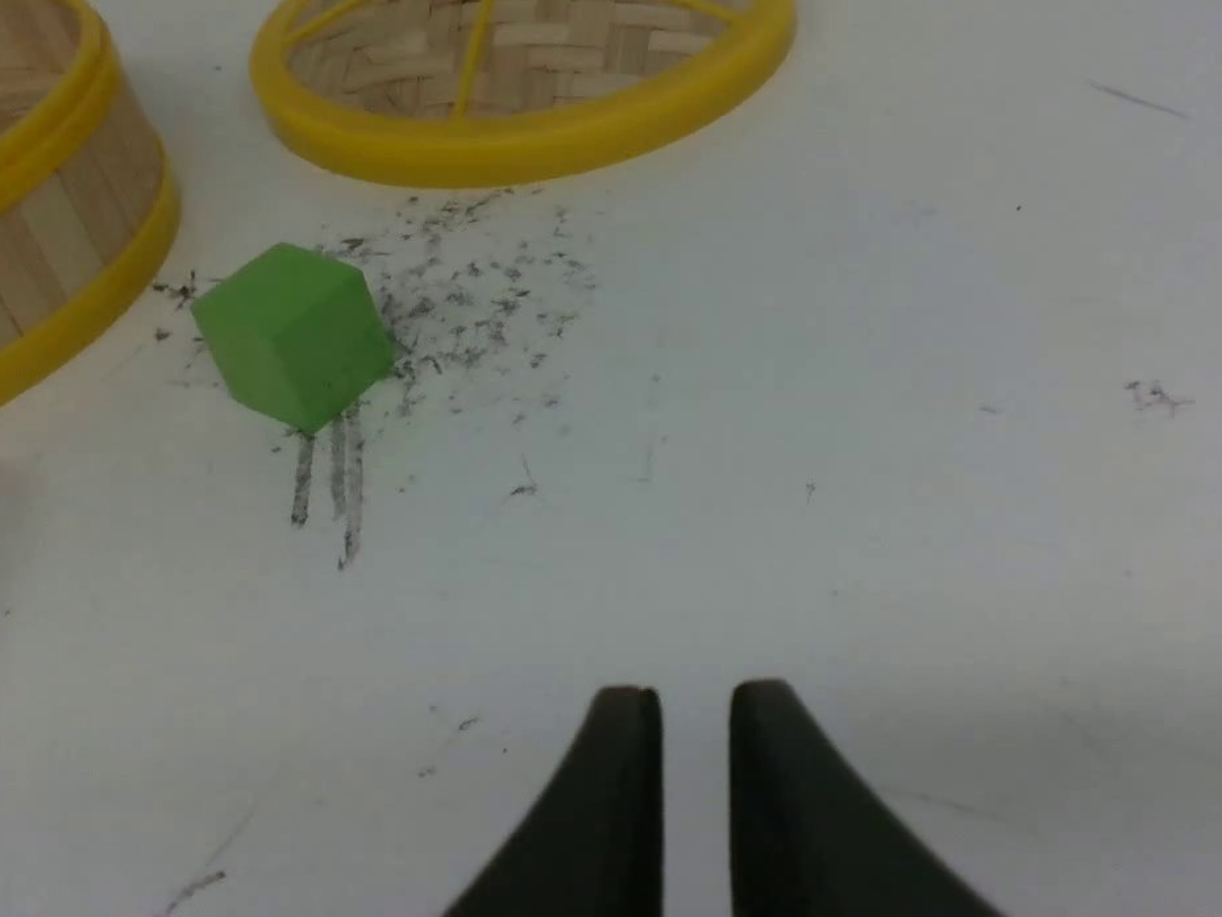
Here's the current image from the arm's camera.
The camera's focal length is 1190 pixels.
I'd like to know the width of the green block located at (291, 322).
approx. 4.8cm
